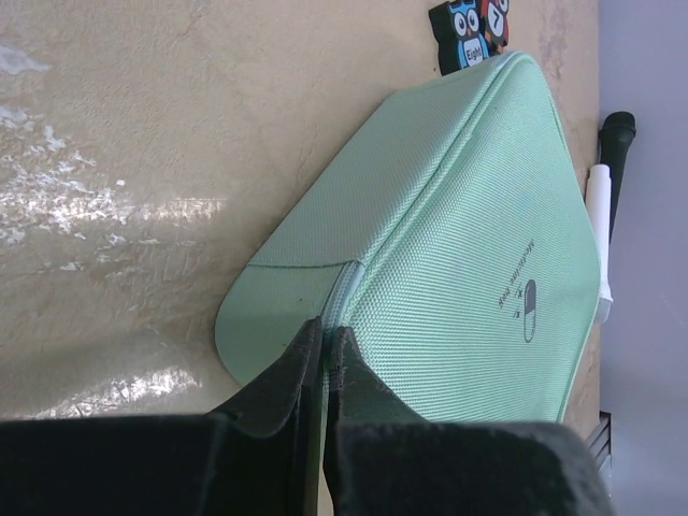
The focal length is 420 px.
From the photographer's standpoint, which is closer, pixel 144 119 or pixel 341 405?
pixel 341 405

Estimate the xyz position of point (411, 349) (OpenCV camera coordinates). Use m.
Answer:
(0.026, 0.037, 0.178)

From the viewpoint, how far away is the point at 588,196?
1.995ft

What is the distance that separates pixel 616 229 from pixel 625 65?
0.856 ft

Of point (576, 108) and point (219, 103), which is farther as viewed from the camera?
point (576, 108)

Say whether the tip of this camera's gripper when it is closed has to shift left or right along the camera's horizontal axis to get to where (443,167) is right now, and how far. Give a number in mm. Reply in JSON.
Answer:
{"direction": "right", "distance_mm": 52}

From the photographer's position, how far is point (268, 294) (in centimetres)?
18.5

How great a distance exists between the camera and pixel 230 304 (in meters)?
0.20

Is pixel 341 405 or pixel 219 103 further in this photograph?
pixel 219 103

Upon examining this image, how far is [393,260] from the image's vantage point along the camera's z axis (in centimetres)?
17.1

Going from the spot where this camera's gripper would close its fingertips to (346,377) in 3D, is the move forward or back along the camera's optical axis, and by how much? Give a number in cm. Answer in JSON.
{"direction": "back", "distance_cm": 5.5}

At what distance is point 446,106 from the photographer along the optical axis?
228 mm

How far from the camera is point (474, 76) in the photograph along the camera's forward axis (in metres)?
0.24

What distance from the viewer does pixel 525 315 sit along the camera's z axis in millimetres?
259

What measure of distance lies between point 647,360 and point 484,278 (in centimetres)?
62.2

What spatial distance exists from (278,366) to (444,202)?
0.401ft

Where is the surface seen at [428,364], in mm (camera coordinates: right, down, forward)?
(35, 46, 187)

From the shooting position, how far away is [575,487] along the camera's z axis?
0.099 ft

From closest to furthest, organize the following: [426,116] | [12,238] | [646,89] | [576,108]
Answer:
[12,238], [426,116], [576,108], [646,89]

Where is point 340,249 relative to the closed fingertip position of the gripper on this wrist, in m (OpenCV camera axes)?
(0.004, -0.029, 0.026)

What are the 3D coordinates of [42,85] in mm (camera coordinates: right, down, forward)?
(-119, -68, 159)

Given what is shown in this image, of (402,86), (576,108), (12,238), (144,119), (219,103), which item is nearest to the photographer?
(12,238)

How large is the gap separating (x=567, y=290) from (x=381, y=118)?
185 mm

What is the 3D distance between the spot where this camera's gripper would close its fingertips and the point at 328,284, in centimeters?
2.1

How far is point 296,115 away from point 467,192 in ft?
0.36

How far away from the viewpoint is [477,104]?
8.74 inches

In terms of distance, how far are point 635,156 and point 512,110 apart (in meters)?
0.56
